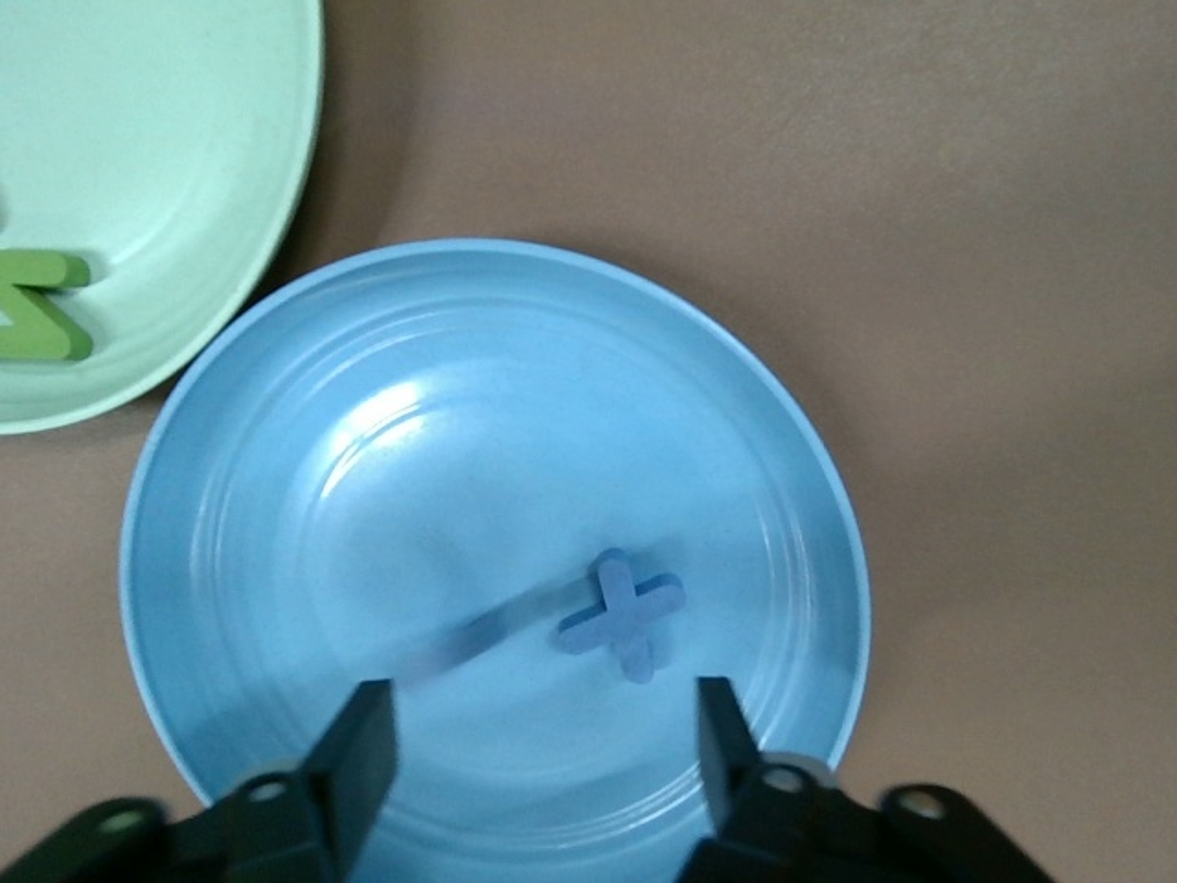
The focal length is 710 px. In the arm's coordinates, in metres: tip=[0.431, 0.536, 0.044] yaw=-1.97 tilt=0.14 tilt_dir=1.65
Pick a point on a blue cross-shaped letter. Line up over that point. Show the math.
Blue cross-shaped letter: at (615, 624)
Where the gripper would land: (565, 642)
Gap right in the image ≈ 0.014 m
Gap up in the image ≈ 0.006 m
Image right, in the arm's axes = (cos(yaw), sin(yaw)) = (cos(-1.97), sin(-1.97)) = (-0.389, -0.921)
Image up, in the arm's axes = (-sin(yaw), cos(yaw)) = (0.921, -0.389)
Move = gap right · image right + gap up · image up = 0.014 · (-0.389, -0.921) + 0.006 · (0.921, -0.389) = (0.000, -0.015) m
New position = tip + move = (0.431, 0.536) + (0.000, -0.015) = (0.431, 0.521) m
Length of the move = √(0.000² + (-0.015)²) = 0.015 m
Lined up before moving (within 0.02 m)? 0.015 < 0.02, so yes
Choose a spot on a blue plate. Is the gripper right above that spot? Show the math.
Blue plate: at (414, 442)
Where the gripper would land: (565, 642)
Gap right in the image ≈ -0.042 m
Gap up in the image ≈ 0.054 m
Image right, in the arm's axes = (cos(yaw), sin(yaw)) = (cos(-1.97), sin(-1.97)) = (-0.389, -0.921)
Image up, in the arm's axes = (-sin(yaw), cos(yaw)) = (0.921, -0.389)
Move = gap right · image right + gap up · image up = -0.042 · (-0.389, -0.921) + 0.054 · (0.921, -0.389) = (0.066, 0.018) m
New position = tip + move = (0.431, 0.536) + (0.066, 0.018) = (0.497, 0.554) m
Length of the move = √(0.066² + 0.018²) = 0.068 m
Lined up (within 0.02 m)? 0.068 ≥ 0.02, so no
